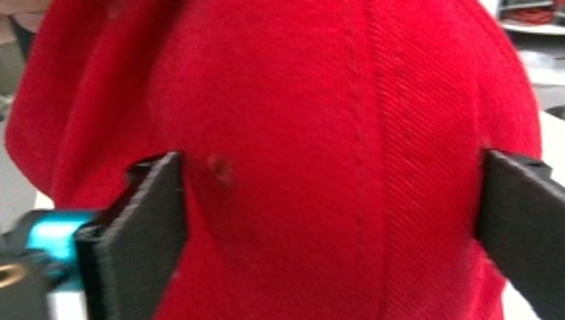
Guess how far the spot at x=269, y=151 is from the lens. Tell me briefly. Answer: Maybe 4 inches.
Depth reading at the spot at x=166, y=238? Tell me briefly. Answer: Maybe 3 inches.
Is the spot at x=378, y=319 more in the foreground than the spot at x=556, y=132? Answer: Yes.
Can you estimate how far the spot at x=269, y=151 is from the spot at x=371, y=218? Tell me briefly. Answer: approx 1 inch
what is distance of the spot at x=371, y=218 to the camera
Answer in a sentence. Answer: It's roughly 4 inches from the lens.
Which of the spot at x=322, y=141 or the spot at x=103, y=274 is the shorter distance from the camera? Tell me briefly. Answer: The spot at x=103, y=274, it seems.
